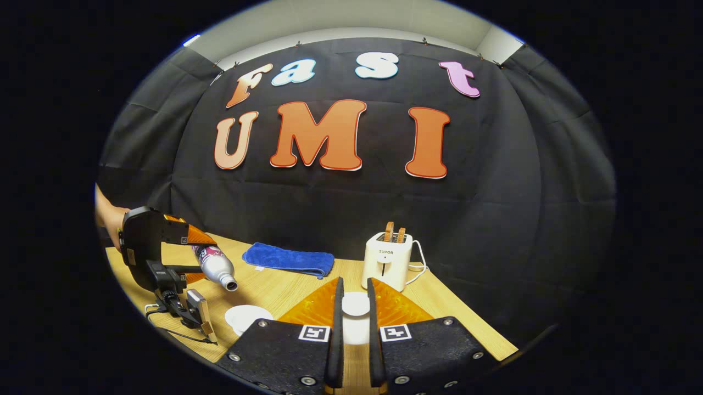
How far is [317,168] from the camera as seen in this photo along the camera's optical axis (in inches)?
24.46

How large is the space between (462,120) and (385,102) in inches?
11.81

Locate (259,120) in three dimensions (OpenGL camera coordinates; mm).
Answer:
(-422, 417, -627)

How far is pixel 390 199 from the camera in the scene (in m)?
0.597

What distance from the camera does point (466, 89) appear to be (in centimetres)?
46.1

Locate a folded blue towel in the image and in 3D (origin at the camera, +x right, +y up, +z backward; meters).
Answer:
(289, 258), at (-0.234, -0.235, -0.581)

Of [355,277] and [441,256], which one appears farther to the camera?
[441,256]

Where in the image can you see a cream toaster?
(387,260)

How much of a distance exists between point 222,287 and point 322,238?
42.7 cm

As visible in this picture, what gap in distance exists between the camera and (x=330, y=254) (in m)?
0.662

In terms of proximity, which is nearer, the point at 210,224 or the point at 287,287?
the point at 287,287

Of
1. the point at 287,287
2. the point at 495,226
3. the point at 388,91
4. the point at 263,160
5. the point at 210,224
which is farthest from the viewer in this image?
the point at 210,224

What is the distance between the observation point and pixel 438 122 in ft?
1.689

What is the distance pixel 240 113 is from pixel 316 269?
892 millimetres

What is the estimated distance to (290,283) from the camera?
44.4 cm

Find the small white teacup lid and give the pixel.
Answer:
[356,302]

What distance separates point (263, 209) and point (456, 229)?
2.526ft

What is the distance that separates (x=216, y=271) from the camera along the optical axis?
0.744 ft

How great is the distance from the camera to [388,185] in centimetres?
58.9

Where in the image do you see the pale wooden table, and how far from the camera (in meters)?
(264,288), 0.388 meters

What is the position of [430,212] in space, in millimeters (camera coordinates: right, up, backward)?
(271, -40, -575)
